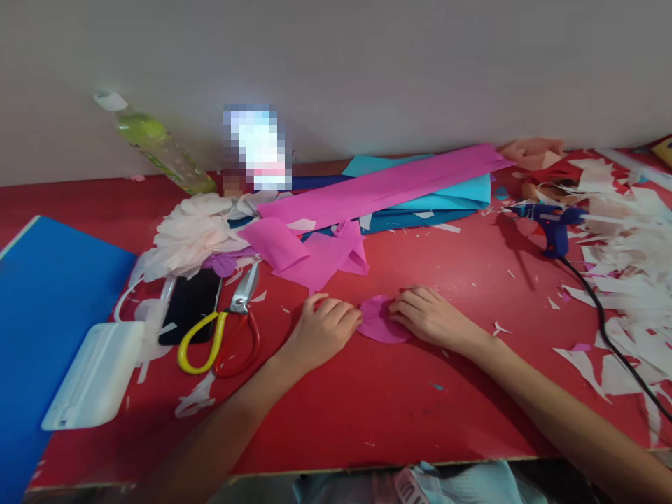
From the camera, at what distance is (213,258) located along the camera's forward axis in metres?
0.39

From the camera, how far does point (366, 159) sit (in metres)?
0.47

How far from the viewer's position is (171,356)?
1.052ft

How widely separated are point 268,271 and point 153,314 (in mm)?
182

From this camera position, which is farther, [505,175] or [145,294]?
[505,175]

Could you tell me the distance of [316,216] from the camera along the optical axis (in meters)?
0.41

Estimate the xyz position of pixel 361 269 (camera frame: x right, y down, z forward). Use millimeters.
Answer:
(43, 39, 362)

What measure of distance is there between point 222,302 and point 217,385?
14.4cm

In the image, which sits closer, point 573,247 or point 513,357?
point 513,357

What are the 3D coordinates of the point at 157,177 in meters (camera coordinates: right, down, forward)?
(-0.418, -0.232, 0.533)

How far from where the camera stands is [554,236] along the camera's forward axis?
338 mm

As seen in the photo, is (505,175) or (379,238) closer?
(379,238)

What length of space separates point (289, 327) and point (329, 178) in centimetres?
36.5

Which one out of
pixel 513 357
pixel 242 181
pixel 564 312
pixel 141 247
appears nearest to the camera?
pixel 513 357

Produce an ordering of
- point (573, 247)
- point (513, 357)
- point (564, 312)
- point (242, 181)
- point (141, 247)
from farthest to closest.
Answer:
point (242, 181)
point (141, 247)
point (573, 247)
point (564, 312)
point (513, 357)

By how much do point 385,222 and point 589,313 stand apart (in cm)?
36.0

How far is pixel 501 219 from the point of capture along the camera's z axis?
1.341 ft

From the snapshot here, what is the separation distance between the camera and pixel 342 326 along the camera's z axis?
0.27m

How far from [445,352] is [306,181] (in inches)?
17.77

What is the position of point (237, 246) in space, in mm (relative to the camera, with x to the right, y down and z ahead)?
(-170, -12, 385)

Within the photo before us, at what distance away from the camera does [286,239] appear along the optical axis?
0.39 m

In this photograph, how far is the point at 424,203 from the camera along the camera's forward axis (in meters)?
0.42

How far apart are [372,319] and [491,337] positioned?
14.9 centimetres
